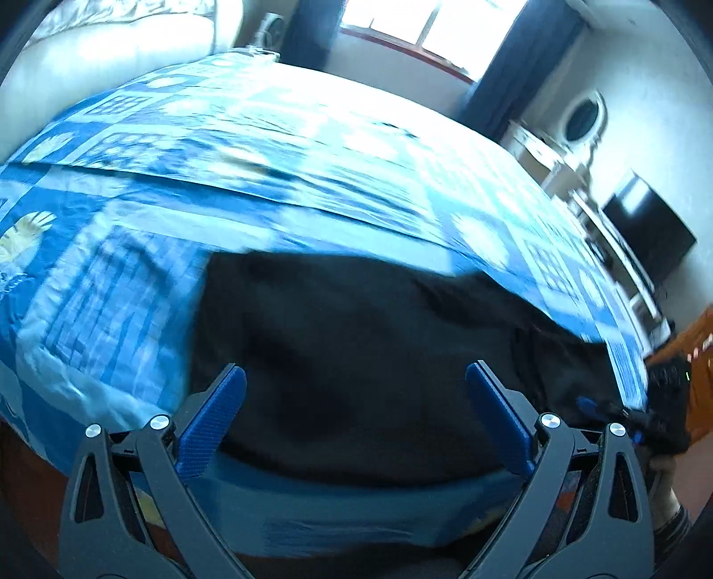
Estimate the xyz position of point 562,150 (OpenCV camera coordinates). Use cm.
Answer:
(215.0, -143.1, 198.3)

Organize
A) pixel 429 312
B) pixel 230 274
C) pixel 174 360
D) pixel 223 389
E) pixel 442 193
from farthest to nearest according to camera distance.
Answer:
pixel 442 193
pixel 429 312
pixel 230 274
pixel 174 360
pixel 223 389

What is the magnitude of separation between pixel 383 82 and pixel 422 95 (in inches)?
18.29

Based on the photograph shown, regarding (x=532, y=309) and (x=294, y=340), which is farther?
(x=532, y=309)

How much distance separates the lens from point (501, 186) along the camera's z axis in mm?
757

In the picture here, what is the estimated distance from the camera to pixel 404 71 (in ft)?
7.47

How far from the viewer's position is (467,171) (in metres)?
0.69

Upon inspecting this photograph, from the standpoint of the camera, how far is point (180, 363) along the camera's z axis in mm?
163

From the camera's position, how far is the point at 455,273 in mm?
346

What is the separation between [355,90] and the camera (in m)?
0.98

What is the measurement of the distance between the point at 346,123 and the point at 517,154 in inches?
107.30

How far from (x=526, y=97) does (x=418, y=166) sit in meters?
3.23

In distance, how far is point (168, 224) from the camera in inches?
9.13

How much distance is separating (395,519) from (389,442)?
0.196 ft

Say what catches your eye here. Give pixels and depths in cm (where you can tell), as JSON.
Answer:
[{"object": "pants", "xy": [356, 356], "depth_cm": 20.0}, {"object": "dark screen", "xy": [650, 232]}, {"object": "bright window", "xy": [427, 31]}, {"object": "blue patterned bedspread", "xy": [311, 147], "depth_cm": 44.1}]

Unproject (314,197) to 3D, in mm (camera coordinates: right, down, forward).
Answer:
(-55, -118, 342)

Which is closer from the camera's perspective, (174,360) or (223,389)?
(223,389)

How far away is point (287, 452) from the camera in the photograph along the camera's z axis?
14.7cm
